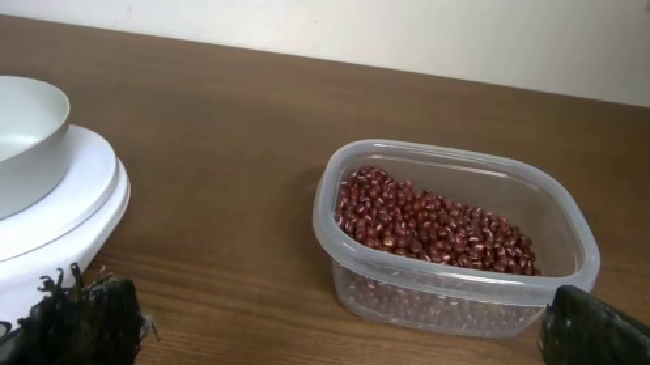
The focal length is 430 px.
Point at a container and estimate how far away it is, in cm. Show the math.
Pixel: (406, 292)
Opposite edges: (313, 221), (599, 262)
Size in pixels = √((599 - 313)² + (262 - 221)²) = 289 px
True size ≈ 15.4 cm
Distance from the camera = focal length × true size / size in pixels = 430 × 15.4 / 289 = 22.9 cm
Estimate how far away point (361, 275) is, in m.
0.216
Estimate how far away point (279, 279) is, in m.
0.283
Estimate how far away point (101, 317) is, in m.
0.081
